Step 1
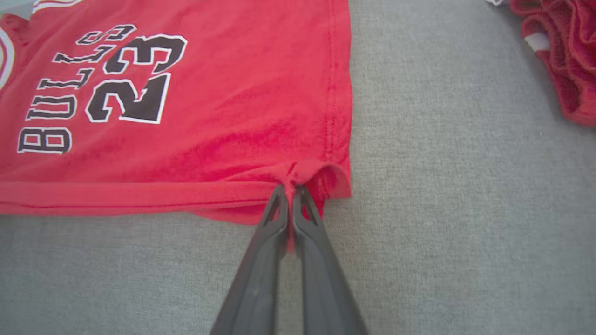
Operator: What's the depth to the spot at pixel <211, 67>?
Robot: roughly 0.191 m
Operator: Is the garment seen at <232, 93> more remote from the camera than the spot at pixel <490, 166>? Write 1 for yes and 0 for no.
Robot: 1
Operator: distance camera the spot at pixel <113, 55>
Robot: roughly 0.213 m
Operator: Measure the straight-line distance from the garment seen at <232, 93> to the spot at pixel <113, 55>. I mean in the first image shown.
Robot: roughly 0.141 m
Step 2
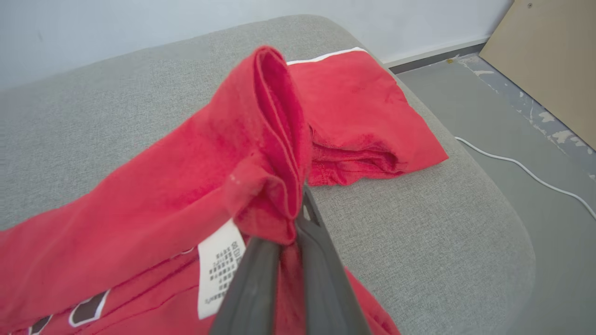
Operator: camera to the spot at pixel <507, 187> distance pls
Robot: roughly 0.637 m
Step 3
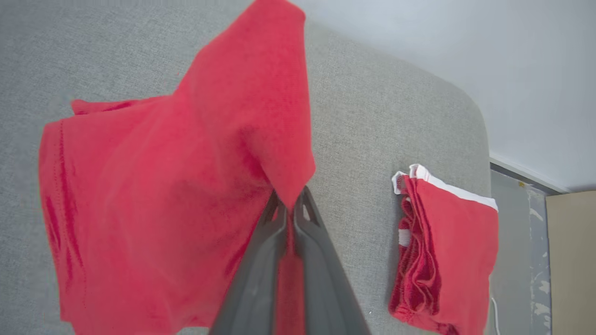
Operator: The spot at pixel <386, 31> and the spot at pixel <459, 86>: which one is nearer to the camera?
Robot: the spot at pixel <386, 31>
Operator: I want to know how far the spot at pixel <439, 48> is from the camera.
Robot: roughly 0.435 m
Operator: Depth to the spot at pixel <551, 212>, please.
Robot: roughly 0.859 m
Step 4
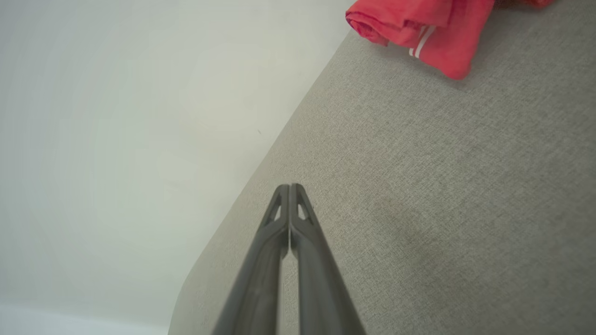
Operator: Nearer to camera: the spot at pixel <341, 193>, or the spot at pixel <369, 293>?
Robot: the spot at pixel <369, 293>
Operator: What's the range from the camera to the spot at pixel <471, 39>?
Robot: roughly 0.141 m
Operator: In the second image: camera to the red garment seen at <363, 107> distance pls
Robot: roughly 0.211 m
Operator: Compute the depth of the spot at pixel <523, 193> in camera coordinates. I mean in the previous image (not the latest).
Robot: roughly 0.865 m
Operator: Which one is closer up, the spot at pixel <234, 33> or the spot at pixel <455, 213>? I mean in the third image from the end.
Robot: the spot at pixel <455, 213>
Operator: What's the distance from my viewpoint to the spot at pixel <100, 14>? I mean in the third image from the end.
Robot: roughly 0.384 m
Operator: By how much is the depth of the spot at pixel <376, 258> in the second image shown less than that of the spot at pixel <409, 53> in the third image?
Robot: 0.271 m
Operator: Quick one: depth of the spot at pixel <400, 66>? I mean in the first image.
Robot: roughly 0.175 m
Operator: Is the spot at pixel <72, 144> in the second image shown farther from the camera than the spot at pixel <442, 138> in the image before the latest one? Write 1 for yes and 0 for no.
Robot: 0
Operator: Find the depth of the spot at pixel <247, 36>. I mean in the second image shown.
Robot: roughly 0.338 m
